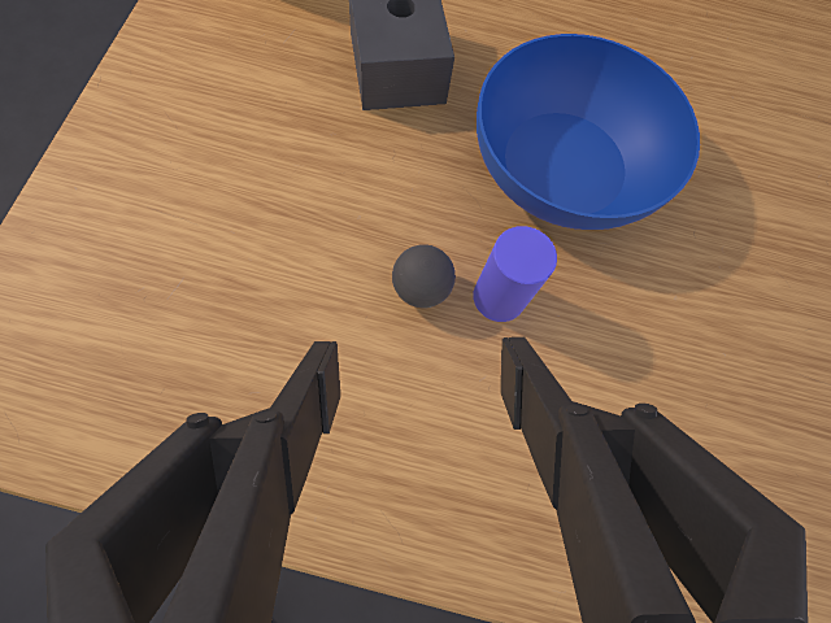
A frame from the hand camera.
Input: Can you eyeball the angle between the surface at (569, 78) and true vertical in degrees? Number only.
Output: 36
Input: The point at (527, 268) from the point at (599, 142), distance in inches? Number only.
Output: 7
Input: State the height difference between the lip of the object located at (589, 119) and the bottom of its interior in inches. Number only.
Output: 2
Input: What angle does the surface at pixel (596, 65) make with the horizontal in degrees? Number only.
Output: 70
